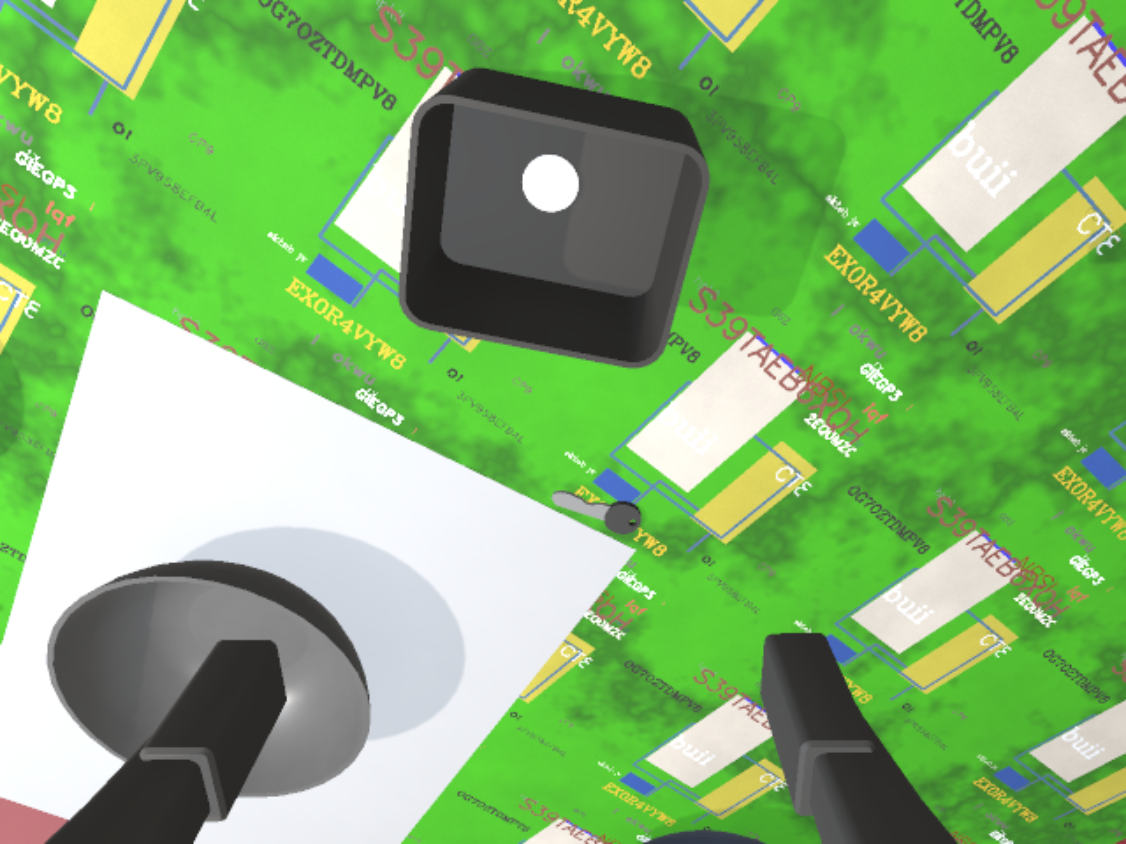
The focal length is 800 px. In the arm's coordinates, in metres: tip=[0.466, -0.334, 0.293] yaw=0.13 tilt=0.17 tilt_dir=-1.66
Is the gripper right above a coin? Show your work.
Coin: at (551, 181)
Spot straight below the gripper: (587, 191)
Offset right in the image ≈ -0.013 m
Offset up in the image ≈ 0.005 m
Image right, in the arm's axes = (cos(yaw), sin(yaw)) = (cos(0.13), sin(0.13)) = (0.992, 0.130)
Image up, in the arm's axes = (-sin(yaw), cos(yaw)) = (-0.130, 0.992)
Move = offset right * image right + offset up * image up = -0.013 * (0.992, 0.130) + 0.005 * (-0.130, 0.992) = (-0.014, 0.003) m
Target = tip + move = (0.466, -0.334) + (-0.014, 0.003) = (0.452, -0.331) m
Distance to move = sqrt((-0.014)^2 + 0.003^2) = 0.014 m
Lined up (within 0.02 m)? 0.014 < 0.02, so yes
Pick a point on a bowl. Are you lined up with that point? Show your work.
Bowl: at (168, 637)
Spot straight below the gripper: (587, 191)
Offset right in the image ≈ -0.236 m
Offset up in the image ≈ -0.242 m
Image right, in the arm's axes = (cos(yaw), sin(yaw)) = (cos(0.13), sin(0.13)) = (0.992, 0.130)
Image up, in the arm's axes = (-sin(yaw), cos(yaw)) = (-0.130, 0.992)
Move = offset right * image right + offset up * image up = -0.236 * (0.992, 0.130) + (-0.242) * (-0.130, 0.992) = (-0.203, -0.271) m
Target = tip + move = (0.466, -0.334) + (-0.203, -0.271) = (0.263, -0.605) m
Distance to move = sqrt((-0.203)^2 + (-0.271)^2) = 0.339 m
Lined up (within 0.02 m)? 0.339 >= 0.02, so no
